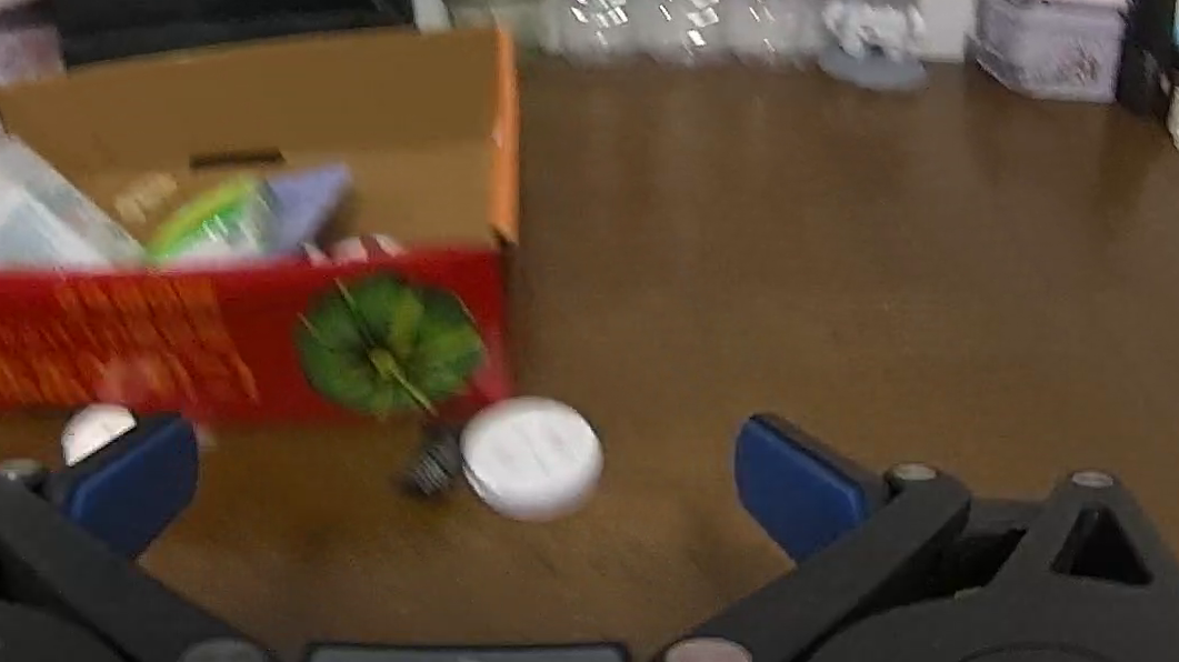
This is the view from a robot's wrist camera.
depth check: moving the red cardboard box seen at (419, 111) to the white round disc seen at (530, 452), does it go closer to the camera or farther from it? Closer
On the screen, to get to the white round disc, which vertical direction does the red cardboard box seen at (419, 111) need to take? Down
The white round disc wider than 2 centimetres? Yes
